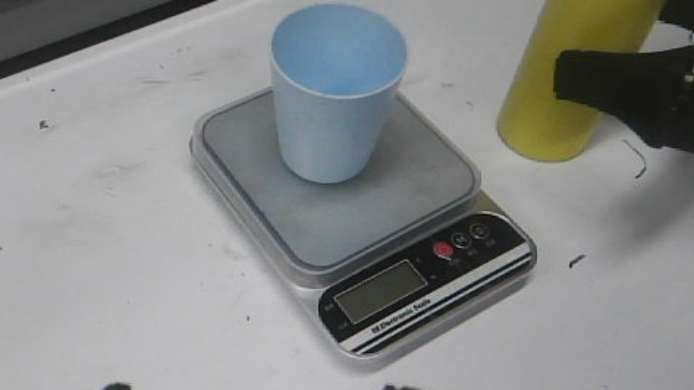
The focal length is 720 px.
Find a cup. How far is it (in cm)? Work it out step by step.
Pixel: (336, 54)
Edge pixels: (339, 3), (339, 181)
Size in the image = 181 - 3 = 178 px
Real size: about 9.9 cm
Distance = focal length * real size / size in the image = 720 * 9.9 / 178 = 40.0 cm
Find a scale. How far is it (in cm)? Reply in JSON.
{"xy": [395, 252], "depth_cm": 43.4}
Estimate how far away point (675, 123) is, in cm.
38.5
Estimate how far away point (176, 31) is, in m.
0.576
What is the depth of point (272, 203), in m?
0.433
